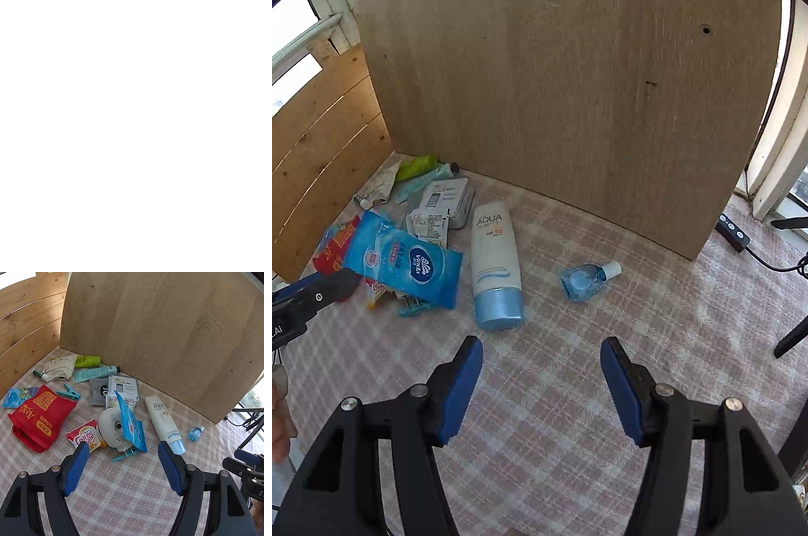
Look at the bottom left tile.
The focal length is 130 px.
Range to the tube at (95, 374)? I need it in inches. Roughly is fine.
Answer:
11 in
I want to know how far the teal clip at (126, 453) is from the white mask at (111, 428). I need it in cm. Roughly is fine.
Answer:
5 cm
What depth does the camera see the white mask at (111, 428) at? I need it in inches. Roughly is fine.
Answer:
7 in
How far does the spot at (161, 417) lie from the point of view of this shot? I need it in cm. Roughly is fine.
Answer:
24 cm
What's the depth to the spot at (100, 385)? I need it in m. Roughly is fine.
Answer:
0.27 m
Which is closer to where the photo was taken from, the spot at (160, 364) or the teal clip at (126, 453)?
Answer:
The teal clip at (126, 453)
